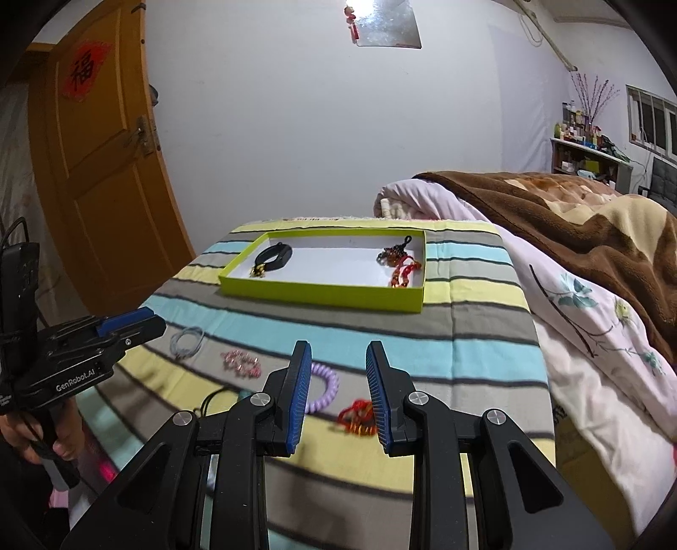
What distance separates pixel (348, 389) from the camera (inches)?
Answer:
8.4 in
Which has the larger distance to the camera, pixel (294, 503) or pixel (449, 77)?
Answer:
pixel (449, 77)
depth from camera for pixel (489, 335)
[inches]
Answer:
9.0 in
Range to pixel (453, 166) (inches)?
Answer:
55.5 in
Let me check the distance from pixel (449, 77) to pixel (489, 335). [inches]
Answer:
64.0 in
